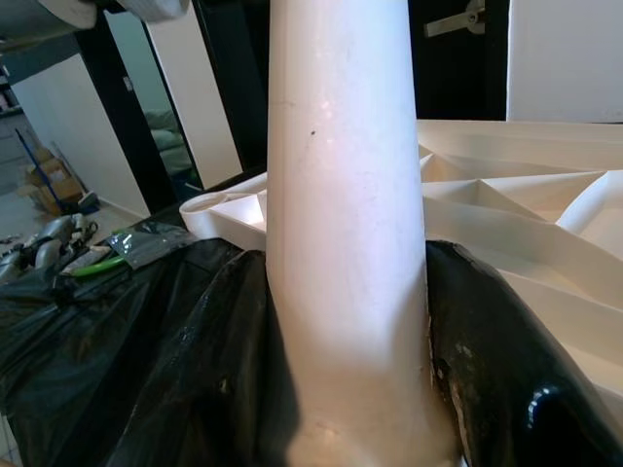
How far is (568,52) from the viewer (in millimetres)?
530

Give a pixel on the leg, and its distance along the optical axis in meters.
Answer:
[346, 233], 0.072 meters

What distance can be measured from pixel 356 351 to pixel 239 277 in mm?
26

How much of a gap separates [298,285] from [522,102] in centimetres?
64.2

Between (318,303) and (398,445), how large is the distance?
28 millimetres

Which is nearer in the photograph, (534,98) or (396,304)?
(396,304)

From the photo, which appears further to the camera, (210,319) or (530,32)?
(530,32)

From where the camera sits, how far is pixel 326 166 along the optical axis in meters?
0.073

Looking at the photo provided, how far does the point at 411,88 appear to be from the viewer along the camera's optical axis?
0.083 meters

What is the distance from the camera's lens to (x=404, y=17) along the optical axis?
0.264 feet

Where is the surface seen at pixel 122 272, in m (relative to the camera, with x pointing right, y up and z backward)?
(-0.198, -0.045, -0.400)

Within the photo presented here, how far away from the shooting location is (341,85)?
74 mm

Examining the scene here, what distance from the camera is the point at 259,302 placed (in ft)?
0.241

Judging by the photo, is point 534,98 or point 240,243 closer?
point 240,243

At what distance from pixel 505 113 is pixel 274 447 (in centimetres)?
66.6

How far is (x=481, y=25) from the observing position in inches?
27.53

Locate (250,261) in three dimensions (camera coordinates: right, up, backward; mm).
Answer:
(-13, -7, -81)

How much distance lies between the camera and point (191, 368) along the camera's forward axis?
0.198 feet
